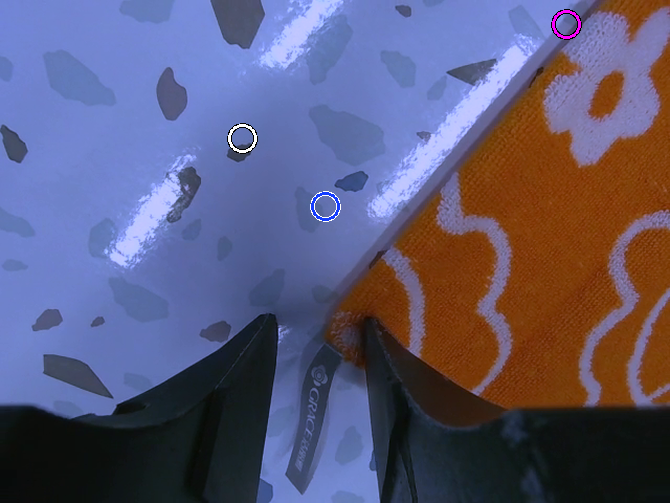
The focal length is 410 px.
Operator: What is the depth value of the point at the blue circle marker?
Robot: Approximately 0.140 metres.
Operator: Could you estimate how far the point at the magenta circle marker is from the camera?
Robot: Approximately 0.132 metres.
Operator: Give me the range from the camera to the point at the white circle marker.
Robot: Approximately 0.128 metres.
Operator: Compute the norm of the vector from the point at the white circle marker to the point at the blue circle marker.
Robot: Approximately 0.035 metres.
